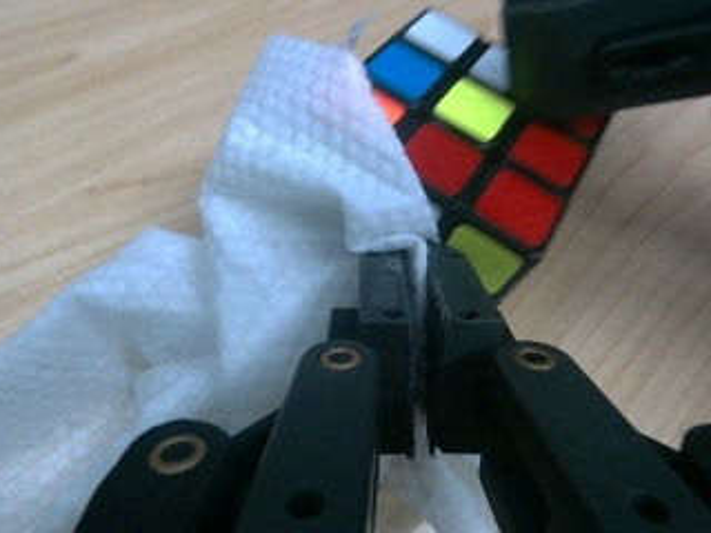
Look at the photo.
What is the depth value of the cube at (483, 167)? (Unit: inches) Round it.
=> 4 in
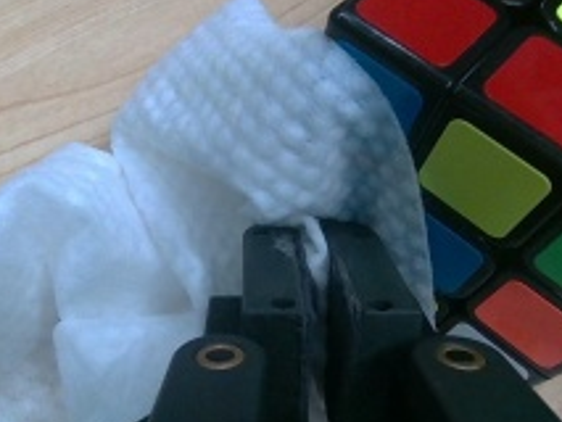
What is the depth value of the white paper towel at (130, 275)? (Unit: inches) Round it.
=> 4 in
